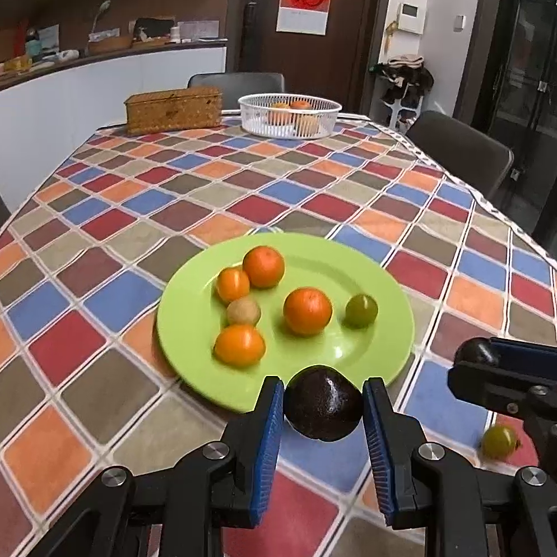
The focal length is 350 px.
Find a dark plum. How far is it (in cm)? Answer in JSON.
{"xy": [323, 404], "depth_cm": 11.4}
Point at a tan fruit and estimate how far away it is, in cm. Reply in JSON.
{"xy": [243, 311], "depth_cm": 27.2}
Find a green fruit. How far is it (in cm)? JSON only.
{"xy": [362, 310], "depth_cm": 29.3}
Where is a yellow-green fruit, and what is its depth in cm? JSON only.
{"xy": [499, 440], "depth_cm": 21.3}
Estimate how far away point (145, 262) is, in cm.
34.4
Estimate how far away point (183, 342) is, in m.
0.25
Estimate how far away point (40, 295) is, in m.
0.28
